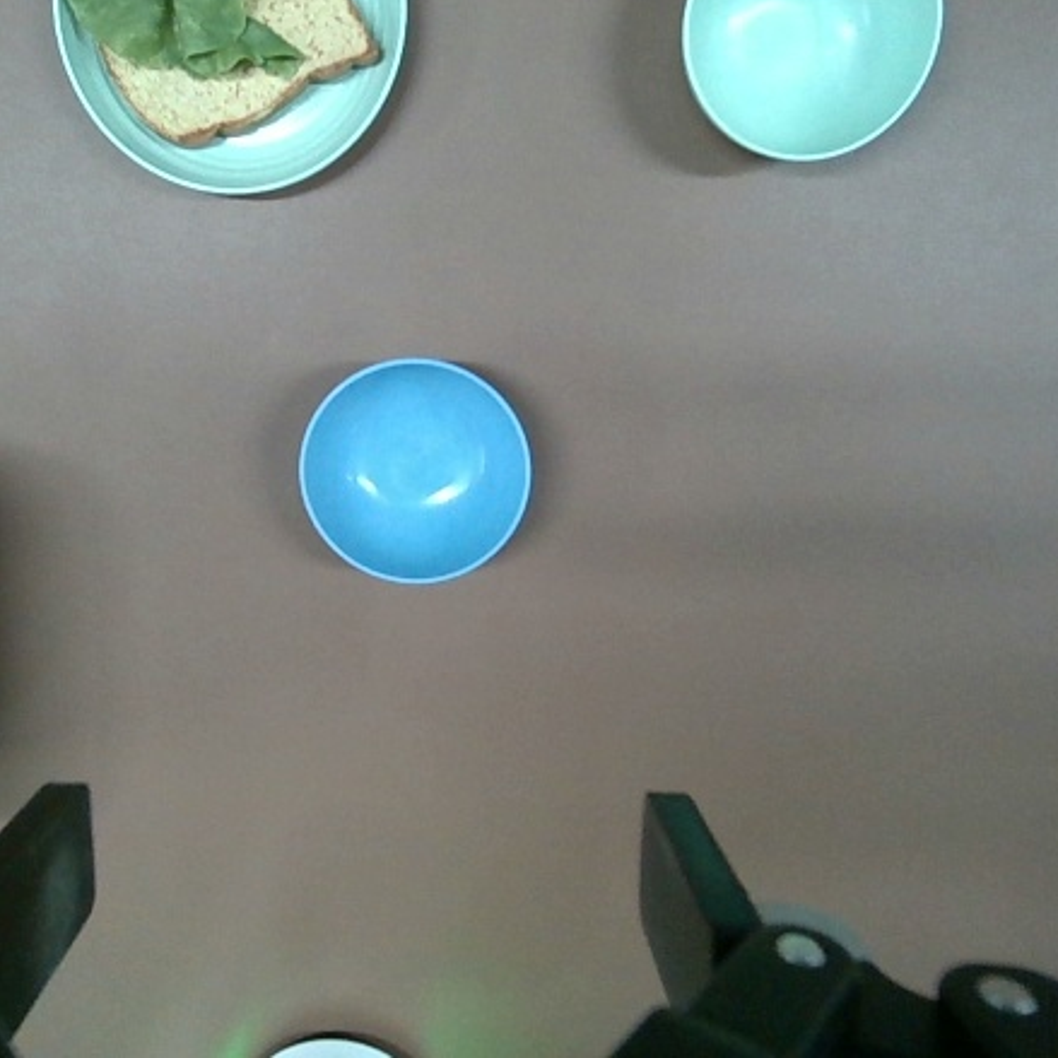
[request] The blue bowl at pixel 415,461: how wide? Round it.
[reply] 14 centimeters.
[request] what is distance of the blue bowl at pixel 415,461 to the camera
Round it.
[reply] 59 centimeters.
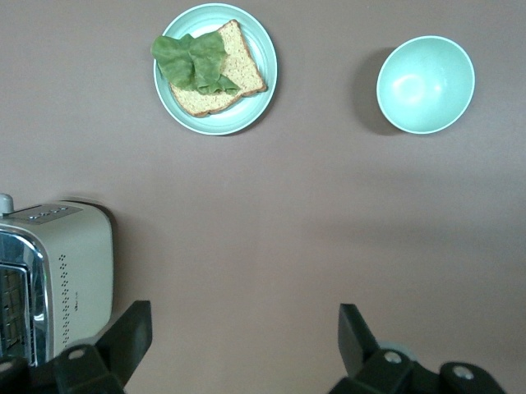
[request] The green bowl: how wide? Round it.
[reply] 13 centimeters.
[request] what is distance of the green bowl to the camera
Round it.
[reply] 49 centimeters.
